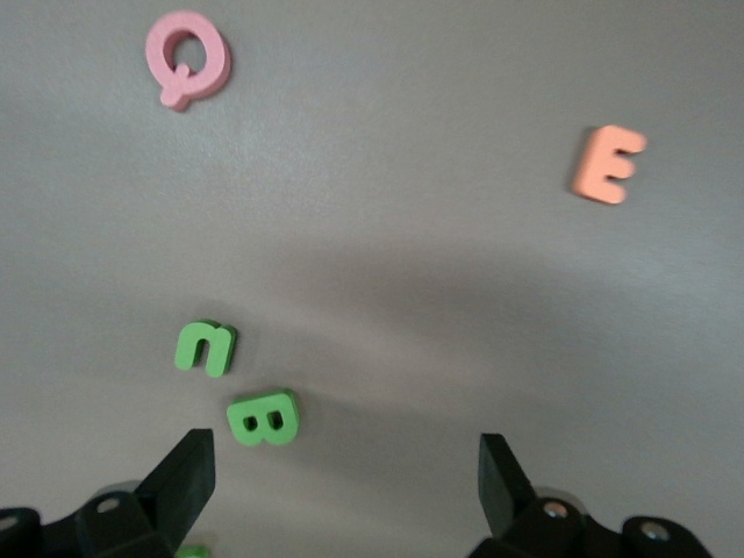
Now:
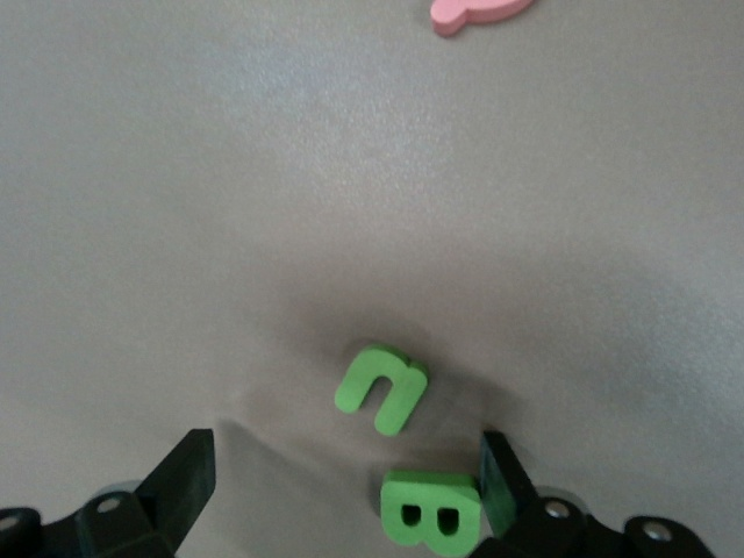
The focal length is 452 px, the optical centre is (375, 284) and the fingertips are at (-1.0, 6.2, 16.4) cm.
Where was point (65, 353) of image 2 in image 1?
out of view
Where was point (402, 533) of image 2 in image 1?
[249, 436]
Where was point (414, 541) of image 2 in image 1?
[258, 440]
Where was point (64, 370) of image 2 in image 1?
out of view
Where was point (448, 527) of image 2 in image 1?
[277, 424]
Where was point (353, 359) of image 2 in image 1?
[180, 333]
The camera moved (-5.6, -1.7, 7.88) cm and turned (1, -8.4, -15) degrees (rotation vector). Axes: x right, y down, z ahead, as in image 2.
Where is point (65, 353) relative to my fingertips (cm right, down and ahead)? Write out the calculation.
Same point in image 1: out of view, so can't triangulate
Depth by eye ≈ 16.5 cm
Right of the camera ≈ -11.5 cm
Down from the camera ≈ 2.6 cm
From the fingertips = (right, down, depth) − fingertips = (-11.5, 2.6, 16.5) − (-1.0, 6.2, 16.4) = (-10.5, -3.6, 0.1) cm
Would the fingertips close on that exact spot? no
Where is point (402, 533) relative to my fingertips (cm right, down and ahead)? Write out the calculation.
Same point in image 1: (249, 436)
Lens distortion: small
With the camera's turn undone = (249, 436) rotated by (-1, 8.4, 15) degrees = (282, 411)
Disparity in y = 411 − 533 = -122 px
Pixels from centre = 411 − 284 = 127 px
Depth = (focal length × move down − pixels from centre × move ahead) ÷ disparity = (452 × (-1.7) − 127 × 7.88) ÷ (-122) = (-768.4 − 1000.76) ÷ (-122) = -1769.16 ÷ (-122) = 14.5 cm
Right of the camera = (x − centre x) × depth ÷ focal length = (402 − 375) × 14.5 ÷ 452 = 0.9 cm
Down from the camera = (y − centre y) × depth ÷ focal length = (533 − 284) × 14.5 ÷ 452 = 8.0 cm
From the fingertips = (right, down, depth) − fingertips = (0.9, 8.0, 14.5) − (-1.0, 6.2, 16.4) = (1.9, 1.8, -1.9) cm
Would the fingertips close on that exact spot? maybe
